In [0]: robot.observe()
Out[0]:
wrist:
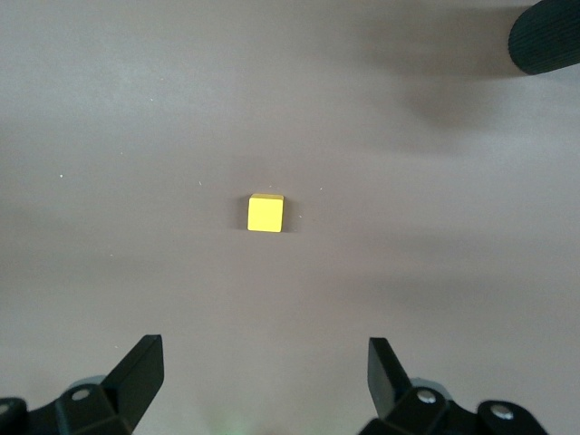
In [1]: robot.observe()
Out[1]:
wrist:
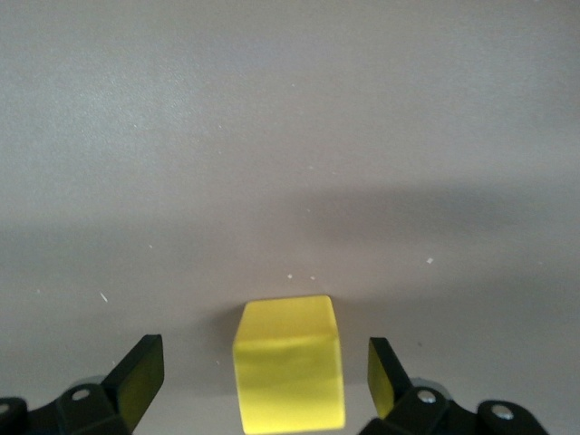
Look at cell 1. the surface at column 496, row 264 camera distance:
20 centimeters
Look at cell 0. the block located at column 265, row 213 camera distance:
52 centimeters
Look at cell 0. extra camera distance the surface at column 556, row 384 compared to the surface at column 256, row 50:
12 centimeters
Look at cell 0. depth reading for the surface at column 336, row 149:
55 centimeters
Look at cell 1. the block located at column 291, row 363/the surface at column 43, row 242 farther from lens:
the surface at column 43, row 242
